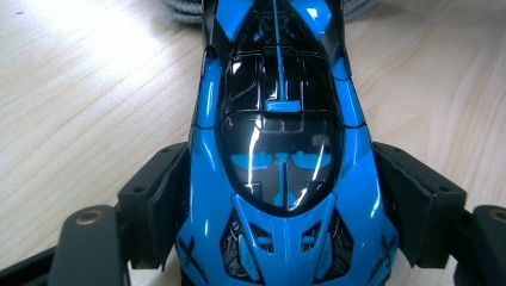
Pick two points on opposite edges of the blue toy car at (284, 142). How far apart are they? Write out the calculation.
Real size ≈ 5.6 cm
Endpoints: (190, 142), (370, 142)
Apparent size = 370 − 190 = 180 px
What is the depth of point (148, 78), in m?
0.138
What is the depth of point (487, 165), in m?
0.115
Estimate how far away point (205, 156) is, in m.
0.077
